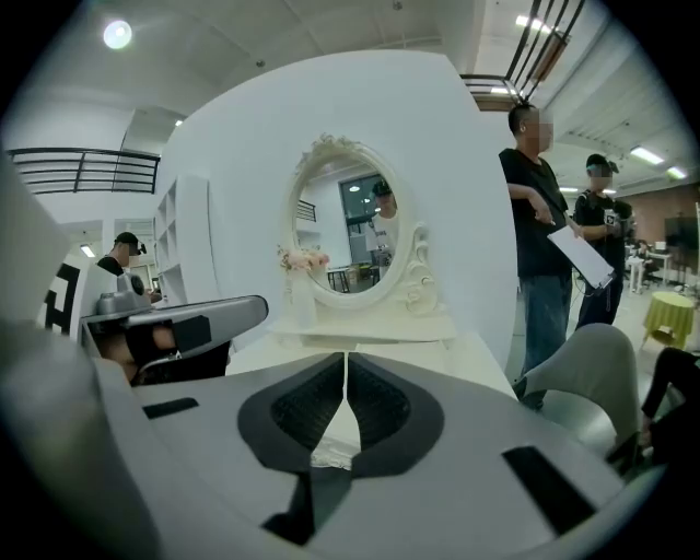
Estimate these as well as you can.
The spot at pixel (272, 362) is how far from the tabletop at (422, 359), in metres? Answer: 0.522
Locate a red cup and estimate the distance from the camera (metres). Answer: No red cup in view
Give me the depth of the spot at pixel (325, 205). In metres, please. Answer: 0.670
